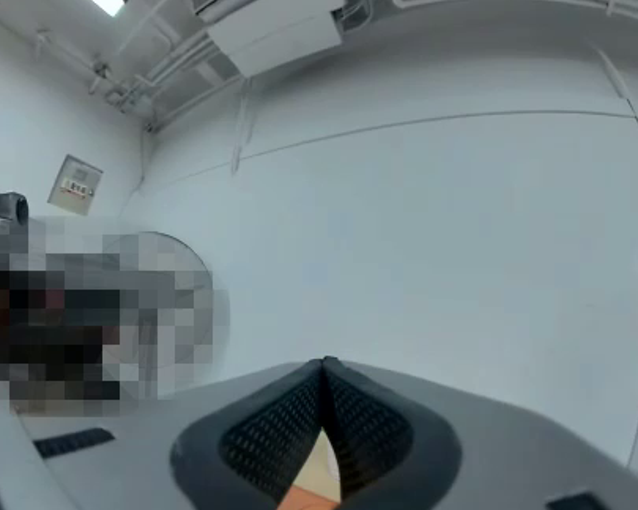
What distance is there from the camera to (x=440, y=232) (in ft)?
3.02

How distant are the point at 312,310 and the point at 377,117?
3.616ft

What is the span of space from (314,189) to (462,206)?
74.1 centimetres

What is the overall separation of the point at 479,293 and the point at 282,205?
41.86 inches

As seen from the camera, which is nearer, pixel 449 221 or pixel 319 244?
pixel 449 221

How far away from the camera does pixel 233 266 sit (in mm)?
1376

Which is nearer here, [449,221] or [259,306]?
[449,221]

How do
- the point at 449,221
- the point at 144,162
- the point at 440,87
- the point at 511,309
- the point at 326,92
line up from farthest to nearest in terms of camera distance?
the point at 144,162 → the point at 326,92 → the point at 440,87 → the point at 449,221 → the point at 511,309

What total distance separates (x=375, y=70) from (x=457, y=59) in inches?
20.92

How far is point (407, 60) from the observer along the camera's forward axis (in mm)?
1215

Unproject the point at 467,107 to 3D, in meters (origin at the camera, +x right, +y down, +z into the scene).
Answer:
(0.762, -0.756, 0.977)

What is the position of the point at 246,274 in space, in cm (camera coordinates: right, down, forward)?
(-40.9, 11.3, 131.9)

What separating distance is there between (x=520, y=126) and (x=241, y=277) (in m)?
1.66

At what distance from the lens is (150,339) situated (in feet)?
3.85

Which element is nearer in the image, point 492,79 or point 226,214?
point 492,79

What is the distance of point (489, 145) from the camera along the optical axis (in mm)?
895

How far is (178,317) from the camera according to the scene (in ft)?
4.01

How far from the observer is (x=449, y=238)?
0.90m

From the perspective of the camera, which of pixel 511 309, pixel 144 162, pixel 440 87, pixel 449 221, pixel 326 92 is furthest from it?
pixel 144 162

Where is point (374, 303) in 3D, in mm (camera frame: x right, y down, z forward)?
(231, 204, 979)

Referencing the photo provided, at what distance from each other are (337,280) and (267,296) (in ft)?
1.30

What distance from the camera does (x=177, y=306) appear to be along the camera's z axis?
121.7 centimetres

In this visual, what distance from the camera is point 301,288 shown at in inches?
45.01
